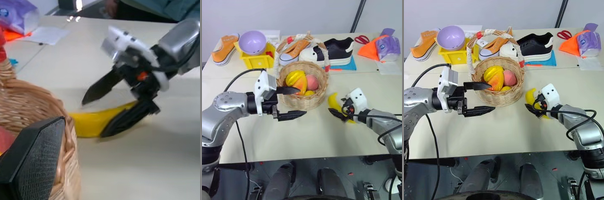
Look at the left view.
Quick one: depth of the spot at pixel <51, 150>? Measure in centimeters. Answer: 8.6 cm
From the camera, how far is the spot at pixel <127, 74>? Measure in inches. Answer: 11.2 in
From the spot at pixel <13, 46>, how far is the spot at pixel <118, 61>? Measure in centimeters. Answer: 39.5 cm
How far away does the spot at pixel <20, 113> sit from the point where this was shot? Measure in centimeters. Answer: 26.2 cm
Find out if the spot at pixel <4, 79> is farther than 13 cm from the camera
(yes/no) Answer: yes
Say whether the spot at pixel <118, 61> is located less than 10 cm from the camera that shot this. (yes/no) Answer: no
